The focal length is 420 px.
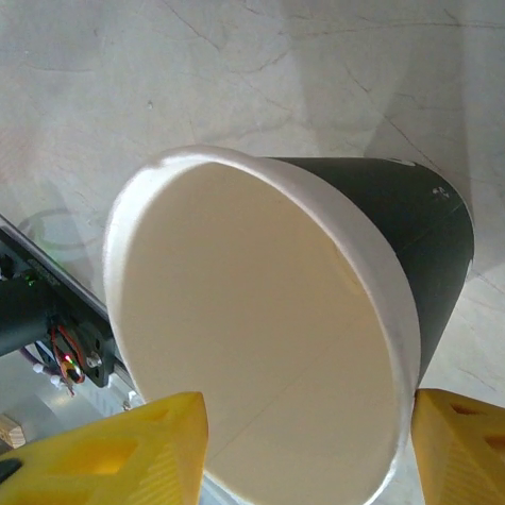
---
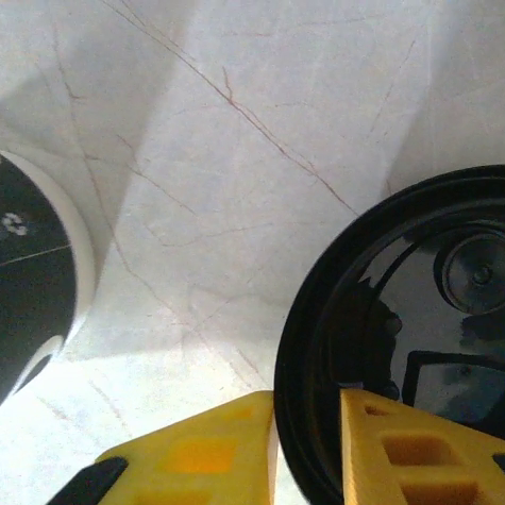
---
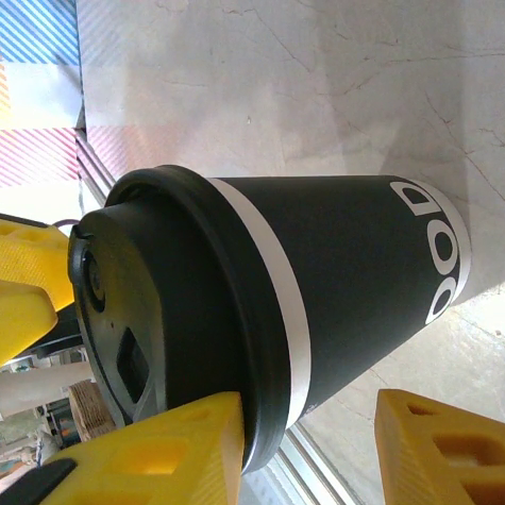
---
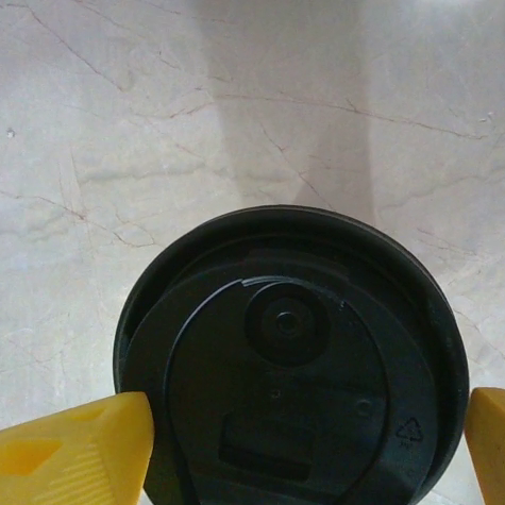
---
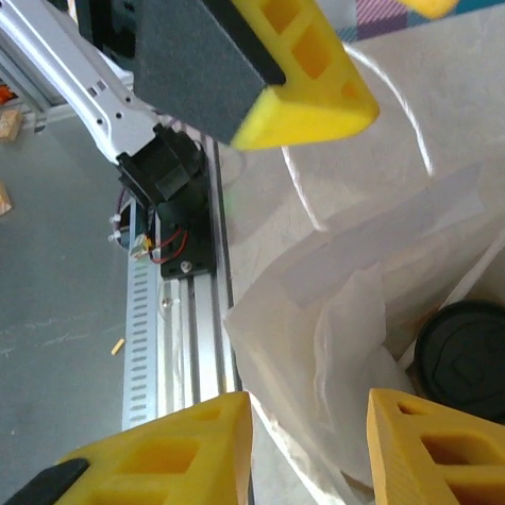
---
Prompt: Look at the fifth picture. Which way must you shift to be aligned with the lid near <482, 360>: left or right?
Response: right

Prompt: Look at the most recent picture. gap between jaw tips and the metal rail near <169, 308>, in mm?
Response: 447

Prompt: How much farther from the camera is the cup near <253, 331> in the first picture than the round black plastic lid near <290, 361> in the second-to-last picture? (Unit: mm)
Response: 47

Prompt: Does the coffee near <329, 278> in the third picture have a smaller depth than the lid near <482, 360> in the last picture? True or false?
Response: true

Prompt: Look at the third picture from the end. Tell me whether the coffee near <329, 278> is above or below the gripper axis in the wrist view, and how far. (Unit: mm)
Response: 23 up

